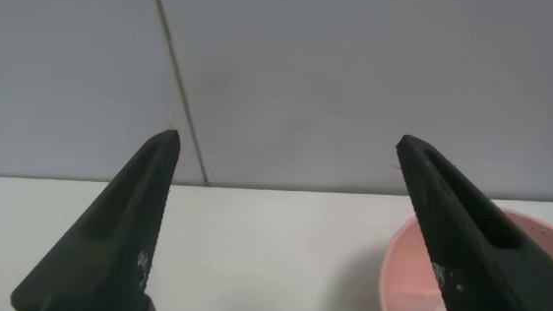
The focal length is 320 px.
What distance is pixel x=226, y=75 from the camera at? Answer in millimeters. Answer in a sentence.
Pixel x=226, y=75 appears at a camera distance of 237 mm.

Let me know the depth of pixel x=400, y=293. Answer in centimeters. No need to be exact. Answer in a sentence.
In this image, the depth of pixel x=400, y=293 is roughly 23 cm.

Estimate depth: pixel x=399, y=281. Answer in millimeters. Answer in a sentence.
From the viewpoint of this photo, pixel x=399, y=281 is 227 mm away.

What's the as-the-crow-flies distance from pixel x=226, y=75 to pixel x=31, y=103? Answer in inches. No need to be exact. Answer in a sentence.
distance from pixel x=226, y=75 to pixel x=31, y=103 is roughly 7 in

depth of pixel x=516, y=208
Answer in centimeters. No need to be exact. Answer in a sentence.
Along the camera's viewing axis, pixel x=516, y=208 is 32 cm out.

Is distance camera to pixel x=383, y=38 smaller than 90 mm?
No

